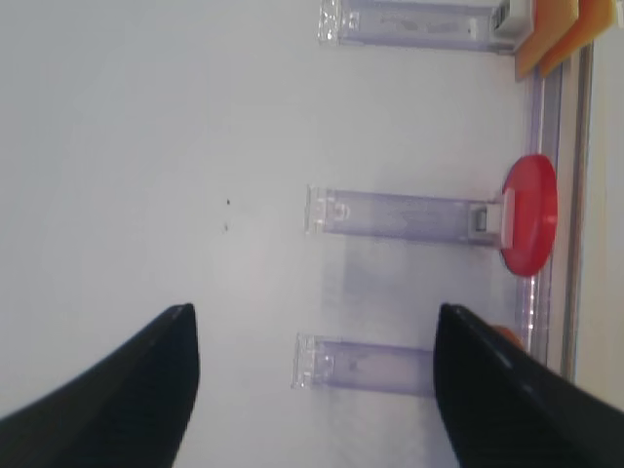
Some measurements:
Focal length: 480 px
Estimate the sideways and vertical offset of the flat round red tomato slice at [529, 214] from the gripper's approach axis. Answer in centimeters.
right 13.8 cm, down 4.2 cm

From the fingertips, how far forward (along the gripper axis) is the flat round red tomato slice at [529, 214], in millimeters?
around 178 mm

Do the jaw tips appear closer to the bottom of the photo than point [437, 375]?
no

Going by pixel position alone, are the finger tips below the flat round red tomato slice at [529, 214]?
yes

